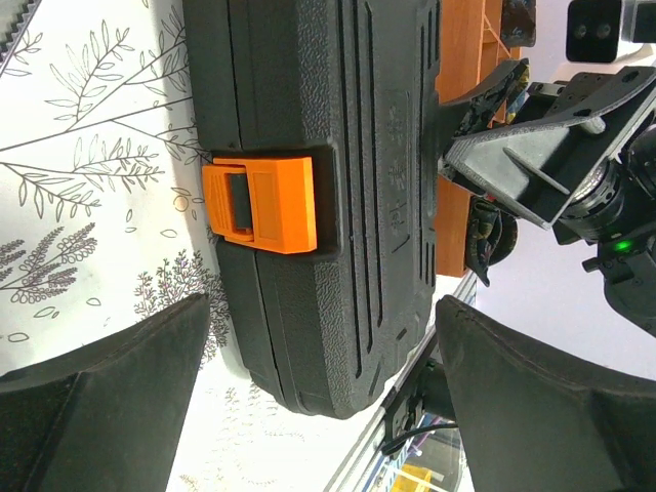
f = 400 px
Question: Along the approach vector, what's the offset from the TCP to the orange latch @ column 258, row 199? No need to be exact.
Answer: 35 millimetres

Question: Does the TCP fall short of the case @ column 326, row 81 after 36 millimetres along its heading?
Answer: yes

Question: Compute the lateral displacement of the orange latch @ column 258, row 199 from the center of the fingertips. No need to be exact.
Answer: left: 24 millimetres

